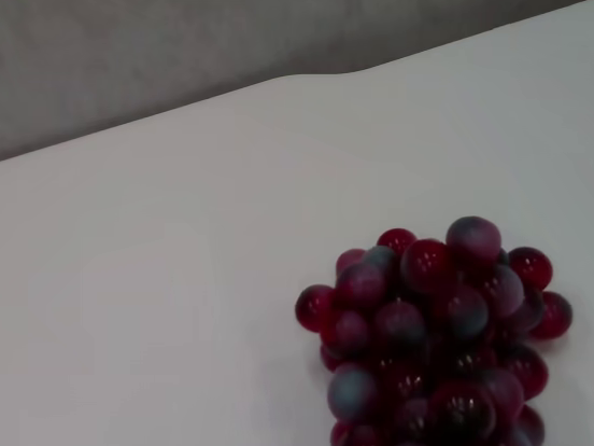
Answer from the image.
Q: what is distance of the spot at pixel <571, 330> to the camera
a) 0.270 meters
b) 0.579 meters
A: a
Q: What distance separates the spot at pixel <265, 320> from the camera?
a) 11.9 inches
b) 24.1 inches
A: a
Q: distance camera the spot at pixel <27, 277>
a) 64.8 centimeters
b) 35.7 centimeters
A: b
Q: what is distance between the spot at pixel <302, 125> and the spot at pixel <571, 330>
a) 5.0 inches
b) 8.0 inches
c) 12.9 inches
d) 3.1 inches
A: b
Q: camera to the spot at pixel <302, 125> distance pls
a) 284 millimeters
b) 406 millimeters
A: b
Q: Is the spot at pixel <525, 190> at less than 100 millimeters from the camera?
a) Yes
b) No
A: b
